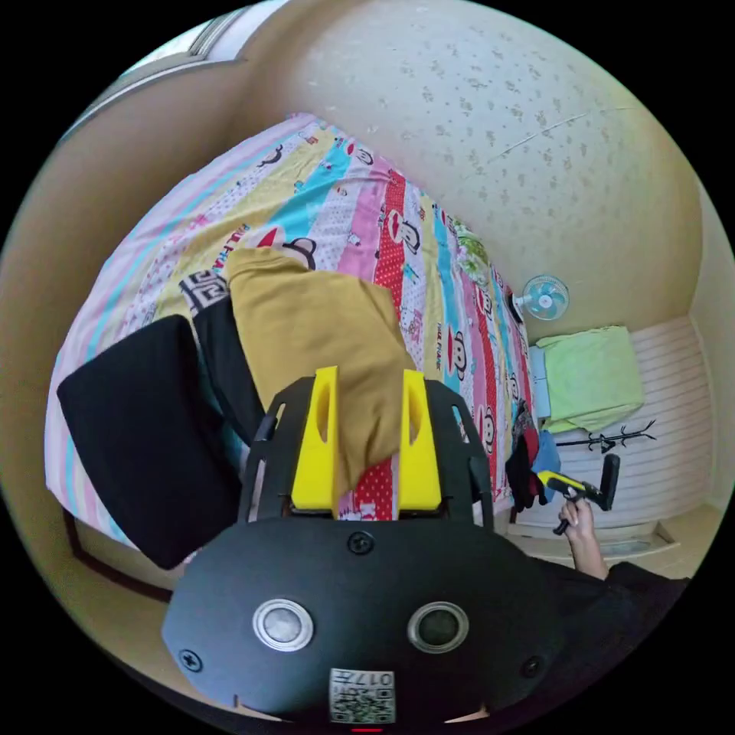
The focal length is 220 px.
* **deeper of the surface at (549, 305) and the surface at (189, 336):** surface at (549, 305)
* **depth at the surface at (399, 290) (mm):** 771
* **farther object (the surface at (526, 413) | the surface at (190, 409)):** surface at (526, 413)
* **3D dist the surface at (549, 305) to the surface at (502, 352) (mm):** 798
